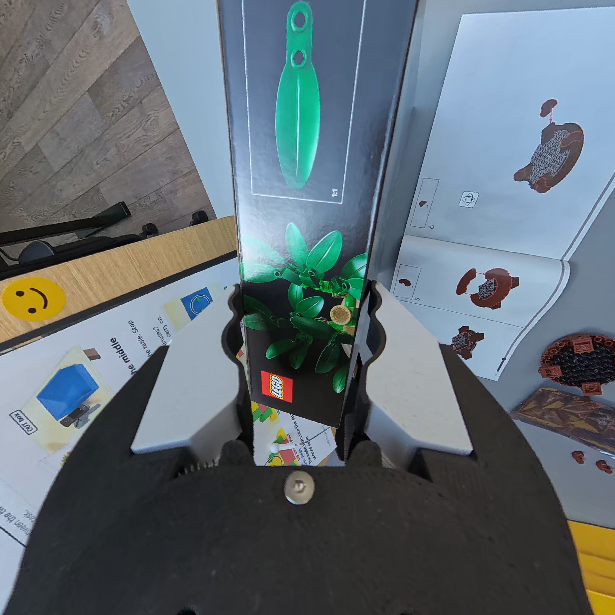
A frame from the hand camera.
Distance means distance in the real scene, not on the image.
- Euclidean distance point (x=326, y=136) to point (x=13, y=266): 1.063 m
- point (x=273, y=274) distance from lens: 0.117 m
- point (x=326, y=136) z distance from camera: 0.086 m
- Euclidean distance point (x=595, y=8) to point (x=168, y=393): 0.398 m
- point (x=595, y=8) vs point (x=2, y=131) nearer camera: Point (x=595, y=8)
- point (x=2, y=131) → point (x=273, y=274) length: 2.584 m
